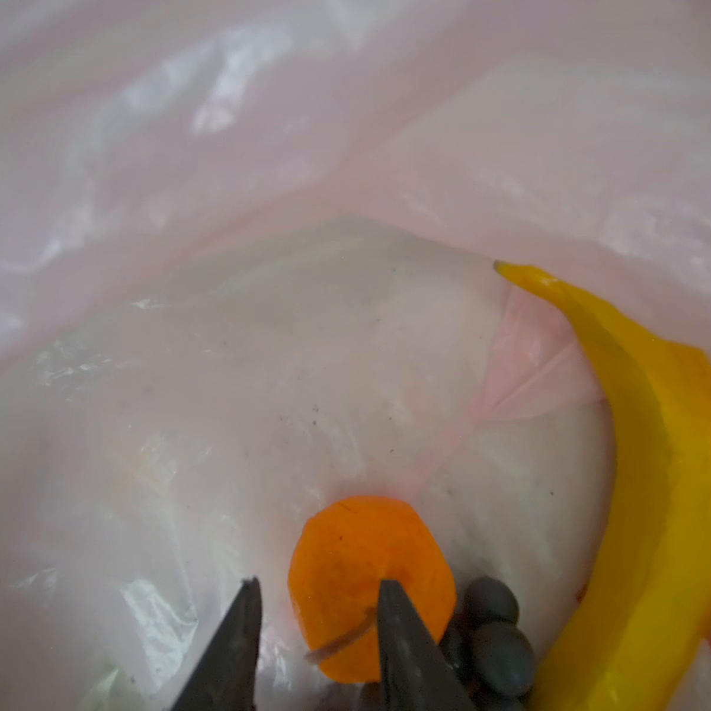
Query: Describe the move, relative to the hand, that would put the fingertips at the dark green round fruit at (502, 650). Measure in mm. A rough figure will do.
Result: 58 mm to the right, 38 mm down and 12 mm forward
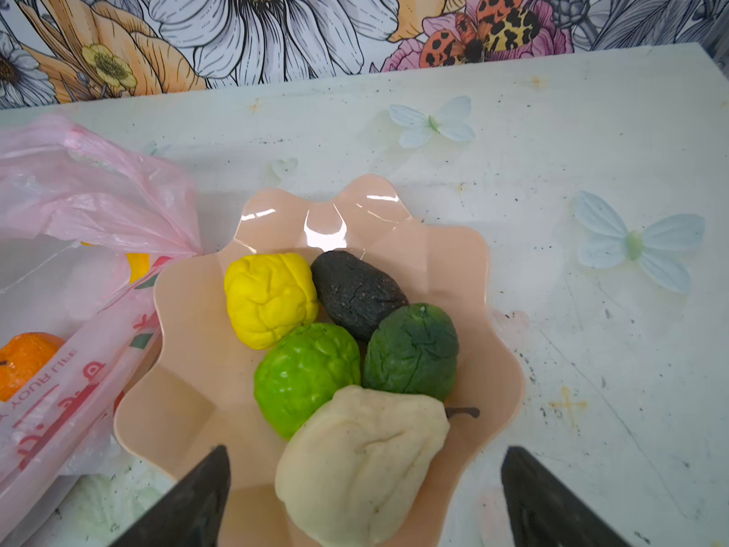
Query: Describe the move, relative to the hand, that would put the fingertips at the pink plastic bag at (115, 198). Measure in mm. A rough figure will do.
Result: 197 mm to the left, 38 mm up and 190 mm forward
